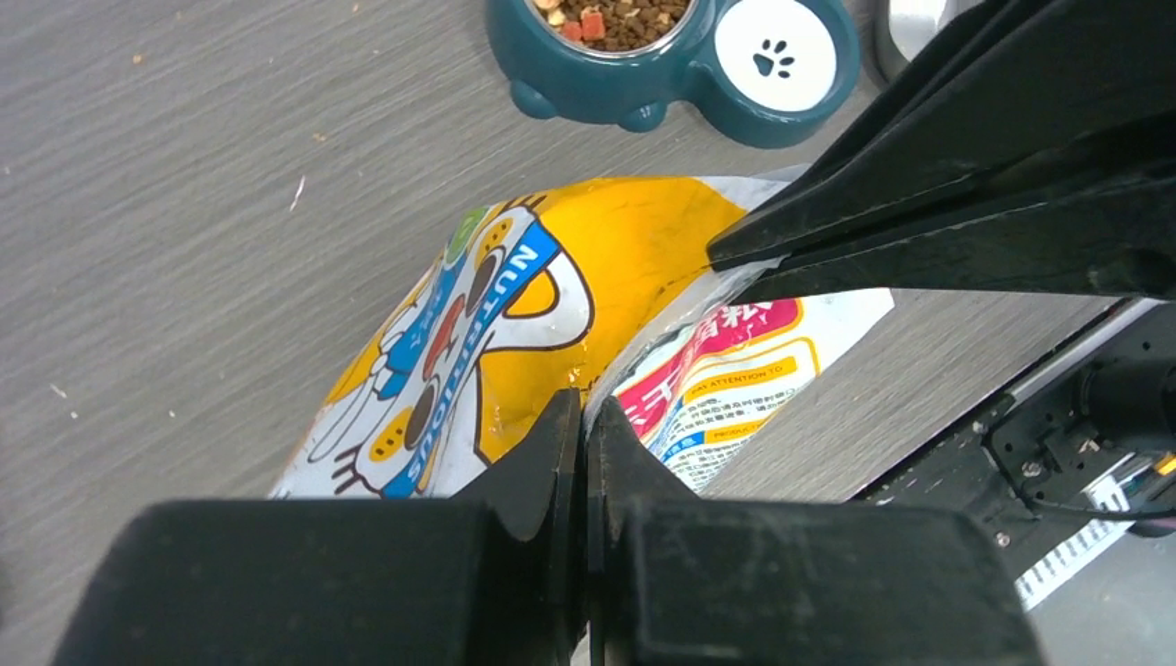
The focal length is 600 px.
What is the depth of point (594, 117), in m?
0.416
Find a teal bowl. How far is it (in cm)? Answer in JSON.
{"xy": [598, 77], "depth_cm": 37.4}
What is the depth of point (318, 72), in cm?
40.5
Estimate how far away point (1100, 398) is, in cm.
41.7
